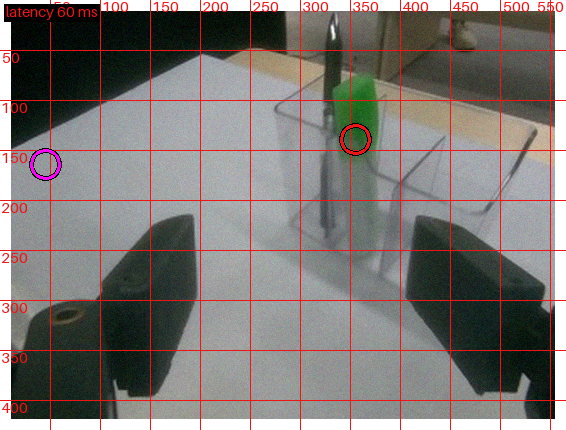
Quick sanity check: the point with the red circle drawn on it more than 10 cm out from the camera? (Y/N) Y
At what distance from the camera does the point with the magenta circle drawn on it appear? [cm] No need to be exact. 38
